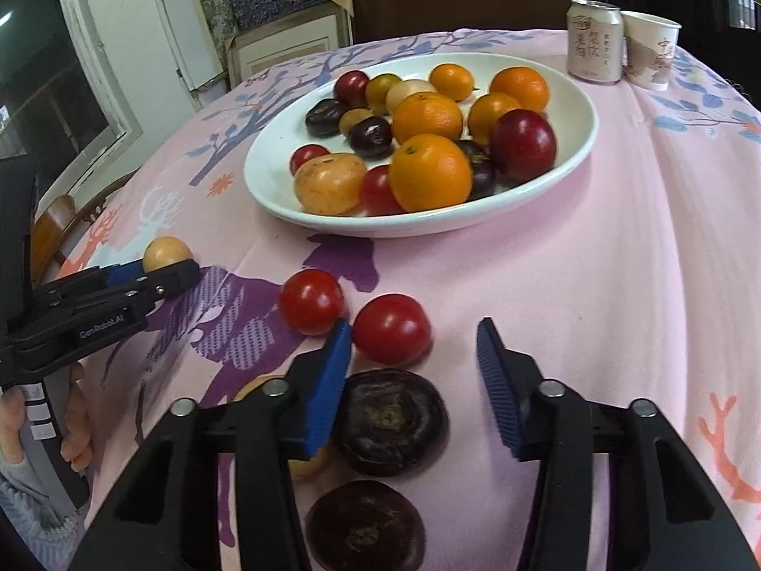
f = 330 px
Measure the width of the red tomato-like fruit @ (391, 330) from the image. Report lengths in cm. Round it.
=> 3 centimetres
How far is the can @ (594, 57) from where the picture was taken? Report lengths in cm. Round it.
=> 26 centimetres
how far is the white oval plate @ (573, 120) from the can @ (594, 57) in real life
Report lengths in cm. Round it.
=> 15 centimetres
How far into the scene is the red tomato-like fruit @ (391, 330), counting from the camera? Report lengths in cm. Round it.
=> 12 centimetres
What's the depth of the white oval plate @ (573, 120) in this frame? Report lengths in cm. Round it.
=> 19 centimetres
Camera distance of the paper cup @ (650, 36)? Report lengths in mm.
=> 220 millimetres
